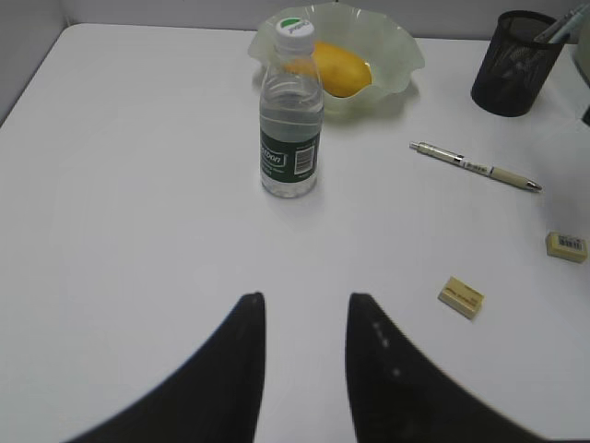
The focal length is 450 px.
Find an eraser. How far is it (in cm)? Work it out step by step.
Position in the image: (462, 297)
Edges: (455, 308), (468, 287)
Size in pixels = √((468 − 455)² + (308 − 287)²) = 25 px
Actual size ≈ 2.2 cm
Distance from the camera = focal length × actual size ÷ size in pixels = 450 × 2.2 ÷ 25 = 39.6 cm
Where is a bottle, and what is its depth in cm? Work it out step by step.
Position in the image: (291, 96)
Edges: (260, 107), (323, 107)
Size in pixels = 323 − 260 = 63 px
Actual size ≈ 5.6 cm
Distance from the camera = focal length × actual size ÷ size in pixels = 450 × 5.6 ÷ 63 = 40.0 cm
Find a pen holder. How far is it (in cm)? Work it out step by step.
Position in the image: (517, 64)
Edges: (487, 52), (547, 75)
Size in pixels = √((547 − 487)² + (75 − 52)²) = 64 px
Actual size ≈ 7.5 cm
Distance from the camera = focal length × actual size ÷ size in pixels = 450 × 7.5 ÷ 64 = 52.7 cm
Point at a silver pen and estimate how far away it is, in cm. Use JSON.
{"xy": [494, 173], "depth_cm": 50.2}
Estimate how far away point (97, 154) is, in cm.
49.9
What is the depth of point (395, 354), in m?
0.086
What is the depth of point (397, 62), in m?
0.608
